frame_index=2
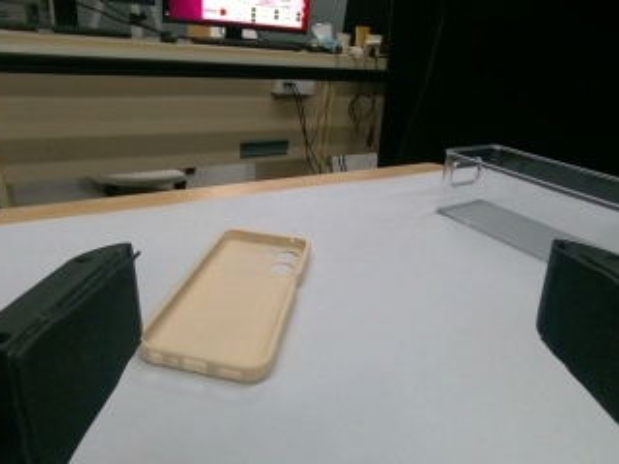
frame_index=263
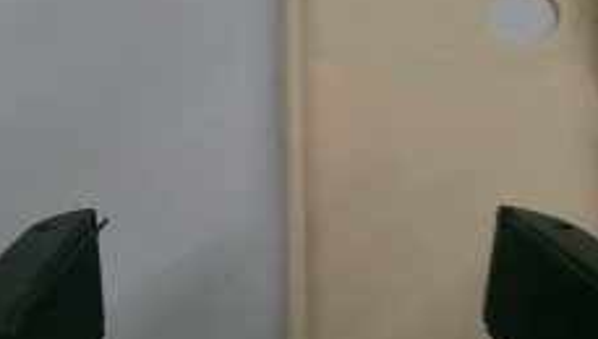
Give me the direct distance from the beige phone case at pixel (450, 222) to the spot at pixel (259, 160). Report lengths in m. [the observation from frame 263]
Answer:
That's roughly 0.048 m.
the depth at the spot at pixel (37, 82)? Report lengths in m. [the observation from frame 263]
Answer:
Around 0.145 m.
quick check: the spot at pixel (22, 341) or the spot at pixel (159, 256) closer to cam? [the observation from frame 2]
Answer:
The spot at pixel (22, 341) sits closer.
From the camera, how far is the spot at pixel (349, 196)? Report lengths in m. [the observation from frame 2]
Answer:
About 0.525 m from the camera.
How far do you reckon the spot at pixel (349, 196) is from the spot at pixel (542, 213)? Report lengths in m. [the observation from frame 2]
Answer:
0.211 m
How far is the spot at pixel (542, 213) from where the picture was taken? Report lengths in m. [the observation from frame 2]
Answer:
Close to 0.411 m.
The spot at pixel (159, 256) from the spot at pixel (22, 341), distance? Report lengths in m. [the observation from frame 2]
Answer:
Somewhere around 0.303 m.
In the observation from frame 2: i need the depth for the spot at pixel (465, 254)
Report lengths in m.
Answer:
0.404 m or so.
